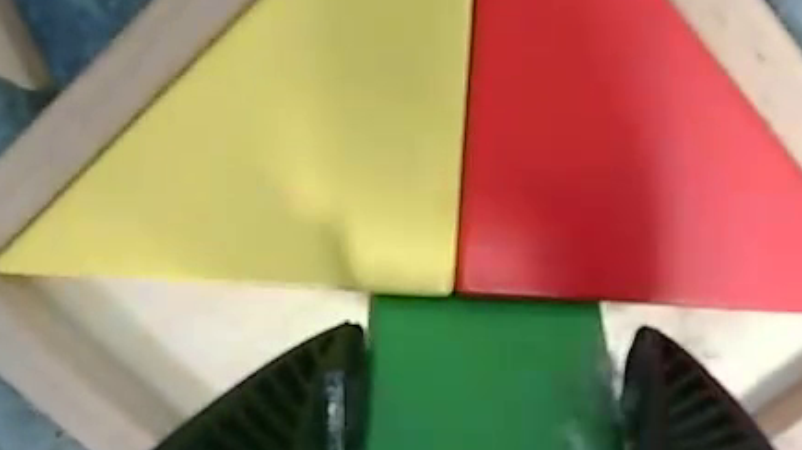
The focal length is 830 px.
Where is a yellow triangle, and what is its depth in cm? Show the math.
Pixel: (299, 157)
Endpoints: (235, 23), (454, 242)
Apparent span = sqrt((454 - 235)^2 + (242 - 23)^2) = 310 px
Real span: about 4.3 cm
Depth = focal length * real span / apparent span = 830 * 4.3 / 310 = 11.5 cm
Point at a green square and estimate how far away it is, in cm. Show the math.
Pixel: (491, 432)
Endpoints: (370, 411), (617, 418)
Apparent span = sqrt((617 - 370)^2 + (418 - 411)^2) = 247 px
Real span: about 3.2 cm
Depth = focal length * real span / apparent span = 830 * 3.2 / 247 = 10.8 cm
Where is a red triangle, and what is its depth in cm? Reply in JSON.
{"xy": [627, 176], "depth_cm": 11.8}
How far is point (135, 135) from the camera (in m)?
0.12
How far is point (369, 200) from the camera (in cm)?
12.0
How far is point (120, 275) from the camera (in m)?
0.12
